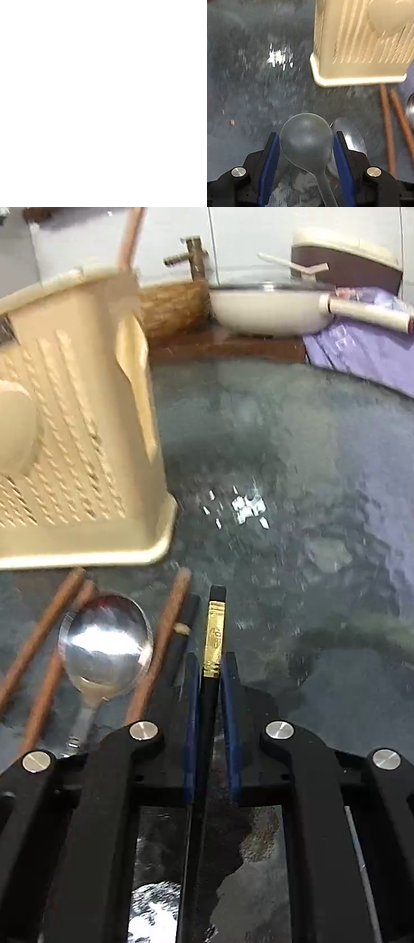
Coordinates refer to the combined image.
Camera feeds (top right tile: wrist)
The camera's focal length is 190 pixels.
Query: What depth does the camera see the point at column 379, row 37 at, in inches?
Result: The point at column 379, row 37 sits about 7.2 in away.
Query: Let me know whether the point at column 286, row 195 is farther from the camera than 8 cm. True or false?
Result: true
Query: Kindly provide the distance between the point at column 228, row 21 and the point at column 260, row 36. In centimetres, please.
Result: approx 10.3 cm
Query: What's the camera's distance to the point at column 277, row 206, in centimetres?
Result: Around 14.1 cm.
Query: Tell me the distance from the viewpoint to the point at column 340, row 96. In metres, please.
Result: About 0.224 m.
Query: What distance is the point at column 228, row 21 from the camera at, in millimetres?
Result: Estimated at 330 mm.
